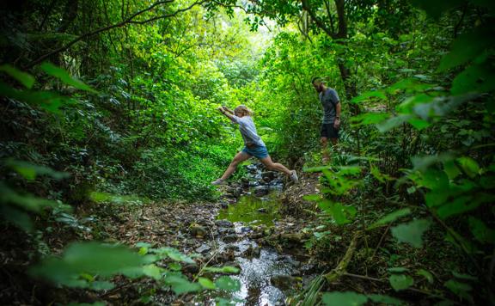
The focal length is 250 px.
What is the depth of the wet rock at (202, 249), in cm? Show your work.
Endpoints: (197, 253), (209, 245)
Real span ≈ 17.6 cm
Span in pixels = √((209 − 197)² + (253 − 245)²) = 14 px
Depth = focal length × real span / span in pixels = 250 × 17.6 / 14 = 314.3 cm
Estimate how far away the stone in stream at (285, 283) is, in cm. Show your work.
Endpoints: (270, 282), (296, 282)
Real span ≈ 26.5 cm
Span in pixels = 296 − 270 = 26 px
Depth = focal length × real span / span in pixels = 250 × 26.5 / 26 = 254.8 cm
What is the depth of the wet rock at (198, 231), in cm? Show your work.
Endpoints: (189, 230), (207, 230)
Real span ≈ 24.8 cm
Span in pixels = 207 − 189 = 18 px
Depth = focal length × real span / span in pixels = 250 × 24.8 / 18 = 344.4 cm
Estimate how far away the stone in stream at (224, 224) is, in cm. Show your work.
Endpoints: (215, 222), (233, 224)
Real span ≈ 30.9 cm
Span in pixels = √((233 − 215)² + (224 − 222)²) = 18 px
Depth = focal length × real span / span in pixels = 250 × 30.9 / 18 = 429.2 cm
